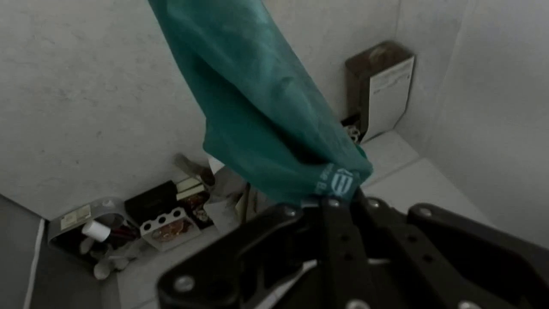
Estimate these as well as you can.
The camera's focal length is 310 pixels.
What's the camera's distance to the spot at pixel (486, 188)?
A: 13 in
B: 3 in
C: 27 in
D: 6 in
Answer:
C
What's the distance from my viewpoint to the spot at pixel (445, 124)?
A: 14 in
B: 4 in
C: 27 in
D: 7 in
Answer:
C
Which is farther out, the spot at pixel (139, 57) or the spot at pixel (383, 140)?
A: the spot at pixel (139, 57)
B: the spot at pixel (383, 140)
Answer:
B
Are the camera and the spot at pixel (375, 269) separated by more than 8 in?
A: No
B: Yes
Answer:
A
